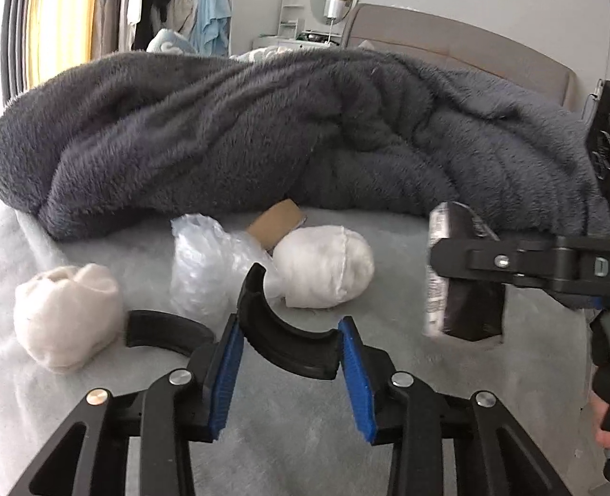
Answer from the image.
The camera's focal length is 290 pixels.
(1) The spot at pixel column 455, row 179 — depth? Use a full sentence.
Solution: The image puts the spot at pixel column 455, row 179 at a depth of 12.2 inches.
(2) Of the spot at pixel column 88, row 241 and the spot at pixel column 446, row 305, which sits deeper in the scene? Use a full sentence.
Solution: Of the spot at pixel column 88, row 241 and the spot at pixel column 446, row 305, the one sitting further away is the spot at pixel column 88, row 241.
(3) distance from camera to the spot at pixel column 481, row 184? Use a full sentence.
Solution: The depth of the spot at pixel column 481, row 184 is 10.9 inches.
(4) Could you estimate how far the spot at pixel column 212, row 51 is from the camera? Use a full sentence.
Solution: The distance between the lens and the spot at pixel column 212, row 51 is 61.0 inches.
